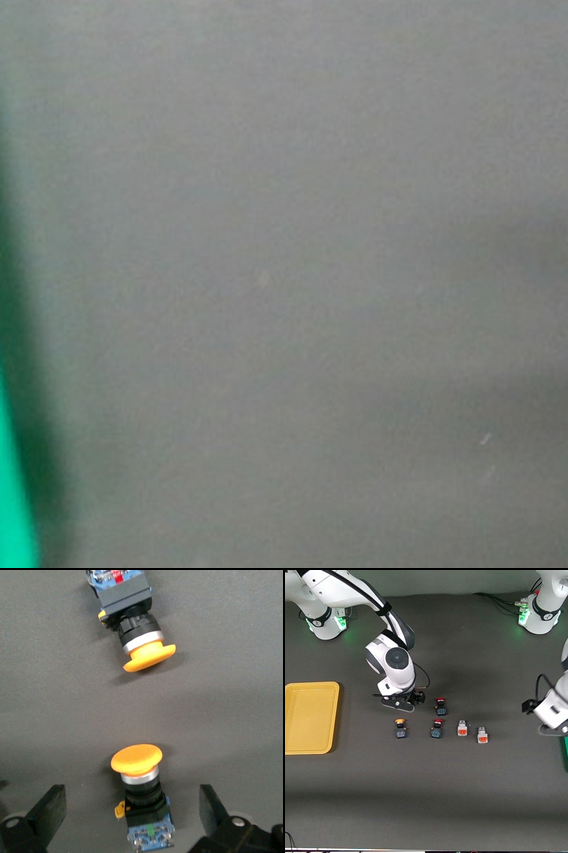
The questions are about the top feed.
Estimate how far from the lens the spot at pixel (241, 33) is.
The spot at pixel (241, 33) sits about 15.5 in away.

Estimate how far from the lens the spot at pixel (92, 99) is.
The spot at pixel (92, 99) sits about 16.2 in away.

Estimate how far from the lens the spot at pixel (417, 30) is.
The spot at pixel (417, 30) sits about 15.0 in away.

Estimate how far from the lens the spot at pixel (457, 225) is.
The spot at pixel (457, 225) sits about 15.7 in away.

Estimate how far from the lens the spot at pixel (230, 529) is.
The spot at pixel (230, 529) sits about 18.1 in away.

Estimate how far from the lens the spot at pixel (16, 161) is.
The spot at pixel (16, 161) sits about 16.7 in away.

